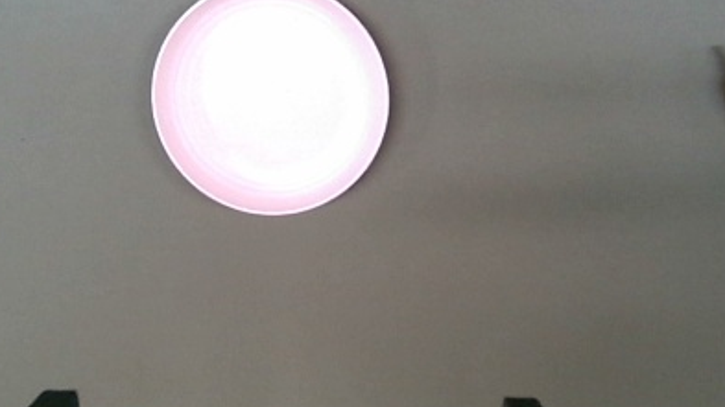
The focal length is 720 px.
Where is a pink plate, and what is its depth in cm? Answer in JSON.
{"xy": [270, 80], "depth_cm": 61.1}
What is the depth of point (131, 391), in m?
0.693
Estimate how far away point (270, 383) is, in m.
0.686
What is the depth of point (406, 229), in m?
0.644
